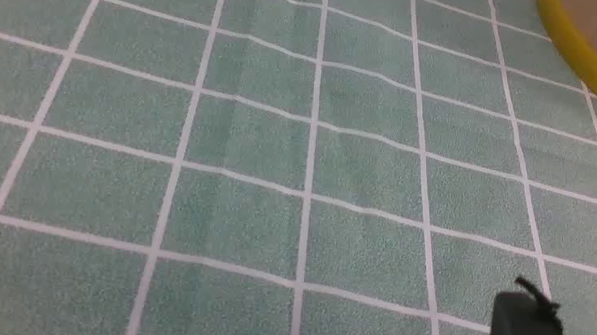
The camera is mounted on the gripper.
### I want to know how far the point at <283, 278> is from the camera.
0.236 m

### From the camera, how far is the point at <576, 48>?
0.371 m

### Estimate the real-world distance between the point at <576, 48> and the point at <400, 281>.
0.190 m

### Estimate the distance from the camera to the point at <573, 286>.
0.276 m

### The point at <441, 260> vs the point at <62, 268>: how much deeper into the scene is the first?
0.049 m

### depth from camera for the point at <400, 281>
0.251 m

